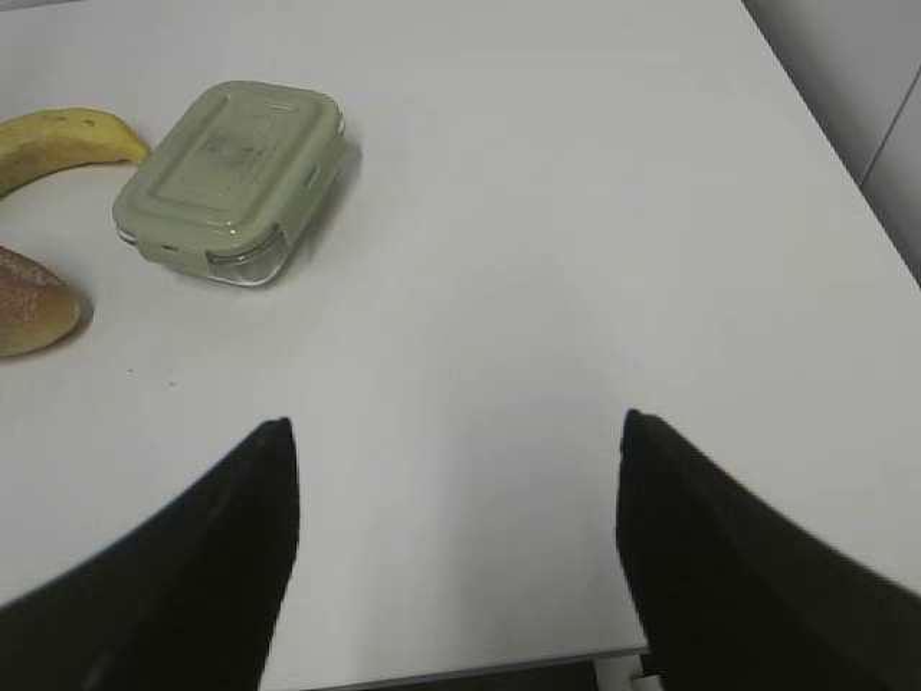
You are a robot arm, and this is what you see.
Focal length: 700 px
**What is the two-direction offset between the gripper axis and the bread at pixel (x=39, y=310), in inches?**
Move the gripper 8.8 inches to the left and 3.3 inches down.

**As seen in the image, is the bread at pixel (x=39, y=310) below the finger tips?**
No.

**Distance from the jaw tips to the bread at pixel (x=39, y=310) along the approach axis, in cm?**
Still 26.4 centimeters.

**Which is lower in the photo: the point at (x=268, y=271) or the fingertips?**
The fingertips are lower in the photo.

